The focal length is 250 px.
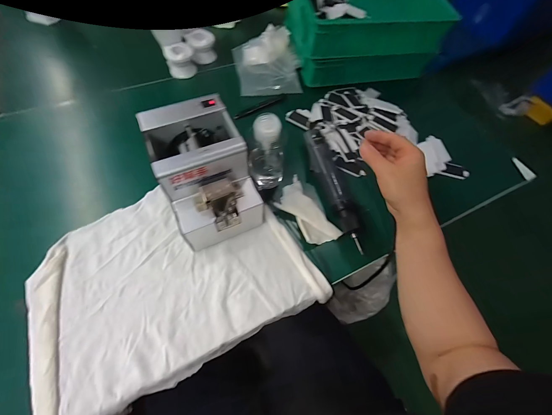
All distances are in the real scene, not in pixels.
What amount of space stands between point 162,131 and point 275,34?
470 millimetres

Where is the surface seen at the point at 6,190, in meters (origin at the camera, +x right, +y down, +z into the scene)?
(-0.555, -0.034, 0.507)

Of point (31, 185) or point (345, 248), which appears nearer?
point (345, 248)

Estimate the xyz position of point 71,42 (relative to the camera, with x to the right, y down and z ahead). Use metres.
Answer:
(-0.576, -0.463, 0.693)

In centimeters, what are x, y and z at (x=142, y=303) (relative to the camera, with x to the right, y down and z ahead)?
(-20.1, 14.4, 37.0)

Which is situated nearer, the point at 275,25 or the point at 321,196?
the point at 321,196

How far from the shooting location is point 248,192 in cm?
37.9

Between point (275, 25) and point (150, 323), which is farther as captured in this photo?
point (275, 25)

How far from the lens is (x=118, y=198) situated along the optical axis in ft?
2.905

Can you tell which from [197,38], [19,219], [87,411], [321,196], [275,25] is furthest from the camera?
[275,25]

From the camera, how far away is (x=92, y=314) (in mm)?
354

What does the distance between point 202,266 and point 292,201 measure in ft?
0.618

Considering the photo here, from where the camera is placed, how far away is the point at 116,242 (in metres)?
0.407

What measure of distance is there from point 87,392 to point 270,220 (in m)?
0.335

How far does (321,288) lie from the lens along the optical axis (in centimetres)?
39.2

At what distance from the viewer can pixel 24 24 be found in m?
0.712

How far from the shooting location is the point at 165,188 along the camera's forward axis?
1.094 ft

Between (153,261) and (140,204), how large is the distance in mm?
110

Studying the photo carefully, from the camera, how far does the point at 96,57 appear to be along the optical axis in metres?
0.737

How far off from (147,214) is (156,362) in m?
0.231

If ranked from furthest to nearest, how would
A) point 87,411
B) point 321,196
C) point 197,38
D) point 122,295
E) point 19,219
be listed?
1. point 197,38
2. point 19,219
3. point 321,196
4. point 122,295
5. point 87,411

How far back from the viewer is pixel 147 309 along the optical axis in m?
0.367

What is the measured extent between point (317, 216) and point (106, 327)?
0.360 metres
